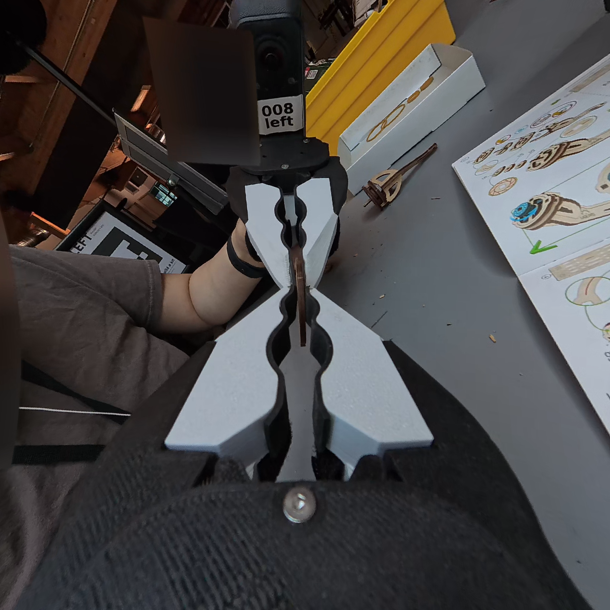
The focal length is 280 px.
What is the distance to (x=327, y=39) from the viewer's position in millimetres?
4693

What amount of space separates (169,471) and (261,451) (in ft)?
0.072

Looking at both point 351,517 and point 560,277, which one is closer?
point 351,517

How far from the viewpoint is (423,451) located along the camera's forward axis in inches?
2.44

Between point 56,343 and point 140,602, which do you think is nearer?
point 140,602

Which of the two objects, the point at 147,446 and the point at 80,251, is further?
the point at 80,251

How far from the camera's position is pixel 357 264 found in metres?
0.276

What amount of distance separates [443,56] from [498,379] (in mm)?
453

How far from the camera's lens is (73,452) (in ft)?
0.797

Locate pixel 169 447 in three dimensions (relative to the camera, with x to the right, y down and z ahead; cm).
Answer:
(-3.1, 3.3, 6.3)

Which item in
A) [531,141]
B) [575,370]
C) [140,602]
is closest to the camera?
[140,602]

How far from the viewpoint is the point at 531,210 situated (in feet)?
0.489

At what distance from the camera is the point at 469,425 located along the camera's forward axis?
0.067 meters

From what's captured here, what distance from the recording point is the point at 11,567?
0.192 metres

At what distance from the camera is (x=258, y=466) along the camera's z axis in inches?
7.66

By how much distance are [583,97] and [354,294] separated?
0.631 feet

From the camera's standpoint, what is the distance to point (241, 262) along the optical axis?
313 mm

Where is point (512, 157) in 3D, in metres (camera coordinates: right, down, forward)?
(0.138, -0.097, 0.186)

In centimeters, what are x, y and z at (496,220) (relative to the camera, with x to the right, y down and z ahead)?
(11.0, -4.8, 16.0)

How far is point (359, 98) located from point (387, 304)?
1.390ft

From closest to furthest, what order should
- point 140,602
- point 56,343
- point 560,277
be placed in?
point 140,602, point 560,277, point 56,343

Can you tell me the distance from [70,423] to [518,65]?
1.779 feet

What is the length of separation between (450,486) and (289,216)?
21.4 cm
